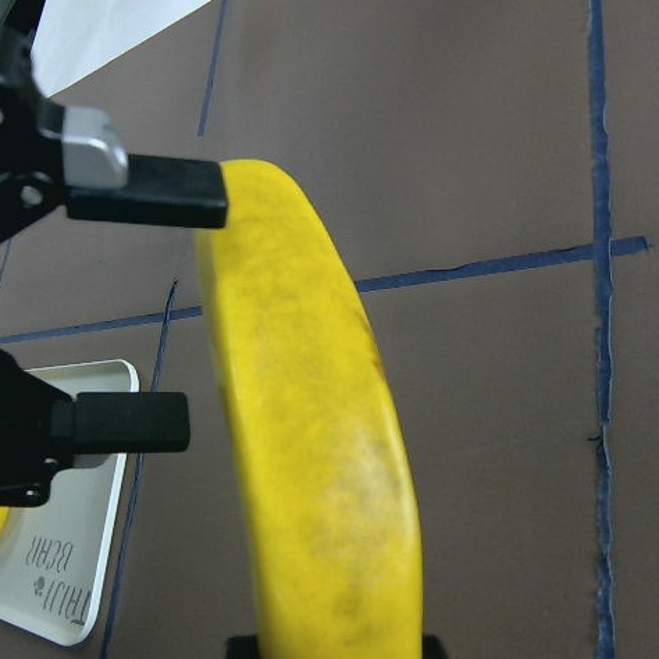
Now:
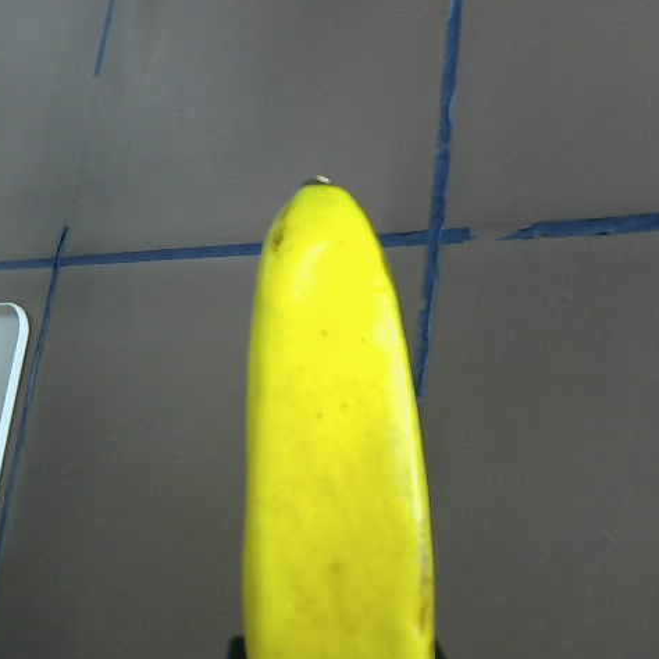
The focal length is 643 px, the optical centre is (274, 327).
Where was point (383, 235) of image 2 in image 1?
[539, 254]
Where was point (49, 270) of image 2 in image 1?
[158, 325]
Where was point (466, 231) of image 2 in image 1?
[640, 240]
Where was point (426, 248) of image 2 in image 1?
[593, 262]
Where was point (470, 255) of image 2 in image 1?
[649, 264]
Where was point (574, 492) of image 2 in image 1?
out of view
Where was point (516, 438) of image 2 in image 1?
out of view
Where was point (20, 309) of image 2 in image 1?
[130, 365]
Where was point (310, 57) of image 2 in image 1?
[433, 90]
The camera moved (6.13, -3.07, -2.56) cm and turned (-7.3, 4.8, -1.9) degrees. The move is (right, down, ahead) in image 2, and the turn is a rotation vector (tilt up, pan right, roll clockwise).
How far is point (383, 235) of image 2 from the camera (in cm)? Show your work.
Match in image 1: (539, 254)
Lens distortion: small
Corrected for the turn = (539, 254) rotated by (7.3, -4.8, 1.9) degrees = (486, 181)
Disparity in x = 486 - 383 = 103 px
Pixels from centre = 486 - 274 = 212 px
Depth = (focal length * move right - pixels from centre * move ahead) / disparity = (643 * 6.13 - 212 * (-2.56)) / 103 = (3941.59 - (-542.72)) / 103 = 4484.31 / 103 = 43.5 cm
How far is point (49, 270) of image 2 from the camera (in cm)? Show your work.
Match in image 1: (158, 325)
Lens distortion: small
Corrected for the turn = (158, 325) rotated by (7.3, -4.8, 1.9) degrees = (102, 237)
Disparity in x = 102 - 49 = 53 px
Pixels from centre = 102 - 274 = -172 px
Depth = (focal length * move right - pixels from centre * move ahead) / disparity = (643 * 6.13 - (-172) * (-2.56)) / 53 = (3941.59 - 440.32) / 53 = 3501.27 / 53 = 66.1 cm
